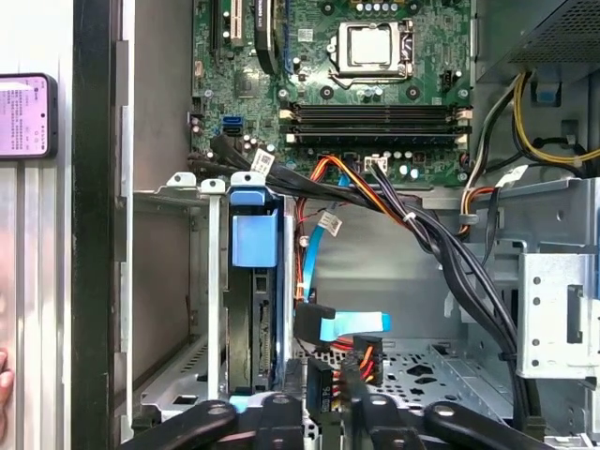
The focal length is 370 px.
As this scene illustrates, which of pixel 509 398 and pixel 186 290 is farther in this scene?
pixel 186 290

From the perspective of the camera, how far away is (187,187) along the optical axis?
196 mm

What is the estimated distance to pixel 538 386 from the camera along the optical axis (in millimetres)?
213

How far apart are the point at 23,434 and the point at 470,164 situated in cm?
49.3

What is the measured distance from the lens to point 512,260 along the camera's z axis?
32.6cm

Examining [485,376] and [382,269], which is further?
[382,269]

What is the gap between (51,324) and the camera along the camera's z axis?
35.7 centimetres

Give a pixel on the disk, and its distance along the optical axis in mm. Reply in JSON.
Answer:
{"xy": [251, 309], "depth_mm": 196}

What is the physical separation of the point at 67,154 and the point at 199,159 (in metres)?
0.155

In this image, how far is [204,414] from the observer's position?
9.9 centimetres

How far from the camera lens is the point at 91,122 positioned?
6.87 inches

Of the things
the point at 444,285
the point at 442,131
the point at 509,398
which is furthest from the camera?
the point at 444,285

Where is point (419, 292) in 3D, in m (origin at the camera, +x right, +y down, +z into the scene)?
(0.111, 0.058, 0.345)

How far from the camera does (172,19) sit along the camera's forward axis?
28.9 cm

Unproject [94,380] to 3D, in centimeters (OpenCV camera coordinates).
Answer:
(-9.9, 7.2, 17.6)

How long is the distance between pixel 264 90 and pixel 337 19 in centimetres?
9.1

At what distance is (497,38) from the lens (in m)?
0.294
